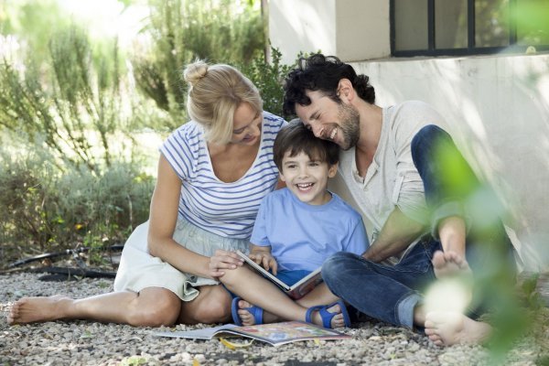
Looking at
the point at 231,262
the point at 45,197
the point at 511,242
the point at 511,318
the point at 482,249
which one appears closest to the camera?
the point at 511,318

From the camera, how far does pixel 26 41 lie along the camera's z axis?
6.76 metres

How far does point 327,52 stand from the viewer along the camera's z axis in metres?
4.96

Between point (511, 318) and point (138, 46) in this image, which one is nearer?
point (511, 318)

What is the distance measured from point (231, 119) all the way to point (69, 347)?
42.0 inches

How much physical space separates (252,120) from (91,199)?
2432mm

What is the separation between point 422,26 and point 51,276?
8.96 feet

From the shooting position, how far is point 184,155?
3.35 m

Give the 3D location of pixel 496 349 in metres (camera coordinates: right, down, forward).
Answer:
(0.14, 0.11, 0.51)

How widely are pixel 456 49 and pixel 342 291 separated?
2.25m

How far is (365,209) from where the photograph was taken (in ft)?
10.7

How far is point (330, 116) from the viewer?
310cm

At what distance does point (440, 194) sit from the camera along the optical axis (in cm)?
217

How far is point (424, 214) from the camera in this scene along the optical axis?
44.4 inches

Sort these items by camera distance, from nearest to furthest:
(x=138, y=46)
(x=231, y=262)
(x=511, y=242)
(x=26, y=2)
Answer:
(x=511, y=242) < (x=231, y=262) < (x=138, y=46) < (x=26, y=2)

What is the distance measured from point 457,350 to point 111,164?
444 cm

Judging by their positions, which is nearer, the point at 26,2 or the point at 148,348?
the point at 148,348

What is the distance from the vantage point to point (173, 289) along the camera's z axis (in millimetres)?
3324

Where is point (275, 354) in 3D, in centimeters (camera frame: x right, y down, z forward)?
(0, 57, 266)

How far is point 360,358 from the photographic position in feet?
8.41

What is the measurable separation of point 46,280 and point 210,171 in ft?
5.79

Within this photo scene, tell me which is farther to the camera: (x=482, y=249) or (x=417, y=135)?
(x=417, y=135)

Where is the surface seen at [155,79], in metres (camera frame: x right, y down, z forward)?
(-1.15, -1.00, 7.75)
